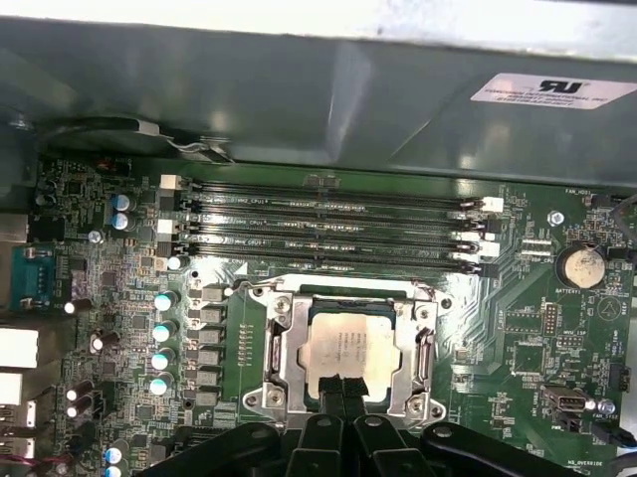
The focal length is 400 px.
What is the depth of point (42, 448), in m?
0.191
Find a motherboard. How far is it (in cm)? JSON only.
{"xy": [215, 287], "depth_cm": 19.5}
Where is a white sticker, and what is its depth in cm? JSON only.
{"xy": [553, 91], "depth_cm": 8.7}
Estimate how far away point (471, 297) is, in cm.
20.1
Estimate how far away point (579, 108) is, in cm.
9.6
